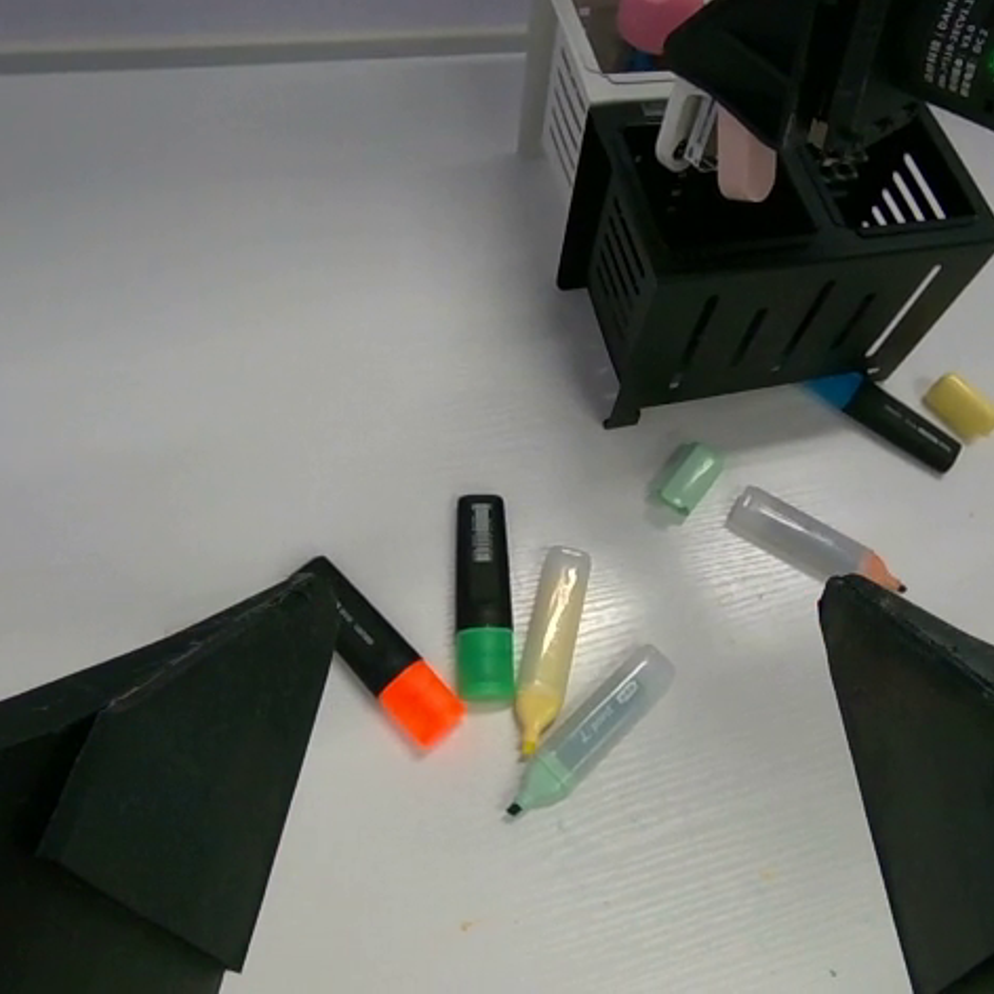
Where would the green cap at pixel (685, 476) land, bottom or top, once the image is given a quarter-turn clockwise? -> Bottom.
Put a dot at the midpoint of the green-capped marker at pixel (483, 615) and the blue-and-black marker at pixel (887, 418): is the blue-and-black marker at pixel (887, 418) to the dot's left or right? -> Right.
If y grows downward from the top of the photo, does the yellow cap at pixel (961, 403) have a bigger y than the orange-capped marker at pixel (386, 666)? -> No.
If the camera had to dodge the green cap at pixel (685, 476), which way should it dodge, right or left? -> Left.
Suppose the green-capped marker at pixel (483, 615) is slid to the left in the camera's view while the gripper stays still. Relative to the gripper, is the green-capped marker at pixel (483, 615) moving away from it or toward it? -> Away from it.
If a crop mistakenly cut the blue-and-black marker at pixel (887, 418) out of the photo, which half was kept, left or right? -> Left.
